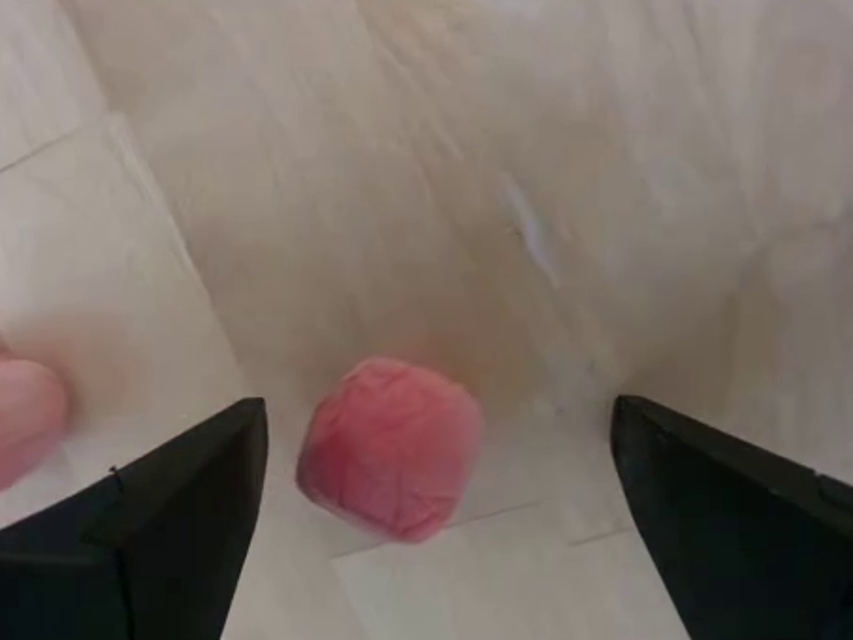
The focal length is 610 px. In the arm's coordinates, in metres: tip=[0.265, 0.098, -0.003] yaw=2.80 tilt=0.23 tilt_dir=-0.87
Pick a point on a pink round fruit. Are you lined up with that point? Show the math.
Pink round fruit: pixel (390, 447)
Going straight down, the gripper lands at: (437, 422)
Offset right in the picture ≈ -0.006 m
Offset up in the picture ≈ 0.000 m
Picture right, in the arm's axes = (cos(yaw), sin(yaw)) = (cos(2.80), sin(2.80)) = (-0.942, 0.335)
Picture up, in the arm's axes = (-sin(yaw), cos(yaw)) = (-0.335, -0.942)
Move = offset right · picture right + offset up · picture up = -0.006 · (-0.942, 0.335) + 0.000 · (-0.335, -0.942) = (0.006, -0.002) m
Goal = tip + move = (0.265, 0.098) + (0.006, -0.002) = (0.271, 0.096) m
Distance to move = √(0.006² + (-0.002)²) = 0.006 m
Lined up (within 0.02 m)? 0.006 < 0.02, so yes
